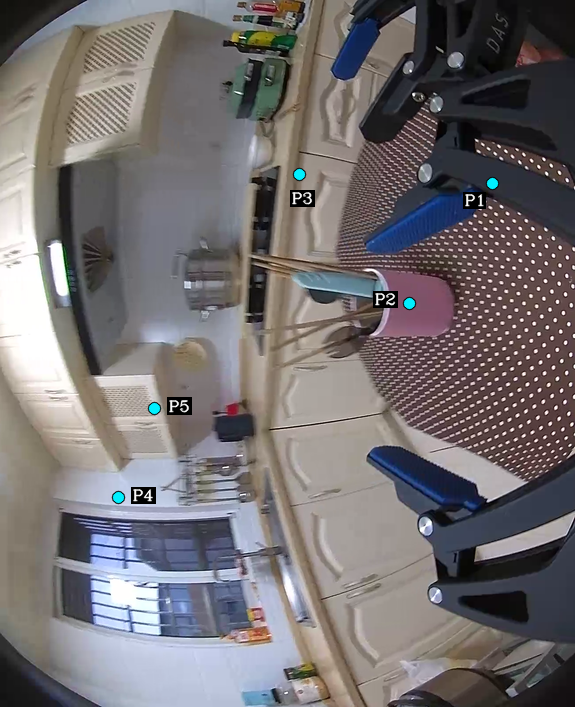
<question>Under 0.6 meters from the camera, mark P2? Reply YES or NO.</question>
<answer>YES.</answer>
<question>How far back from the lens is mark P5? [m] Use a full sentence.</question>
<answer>From where the picture was taken, mark P5 is about 1.395 meters away.</answer>
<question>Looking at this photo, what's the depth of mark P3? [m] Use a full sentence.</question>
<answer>From the lens, mark P3 is about 0.724 meters away.</answer>
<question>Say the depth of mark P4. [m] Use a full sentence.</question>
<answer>The camera sees mark P4 at a depth of 1.318 meters.</answer>
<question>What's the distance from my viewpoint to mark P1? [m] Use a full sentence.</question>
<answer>Relative to the camera, mark P1 sits at a depth of 0.047 meters.</answer>
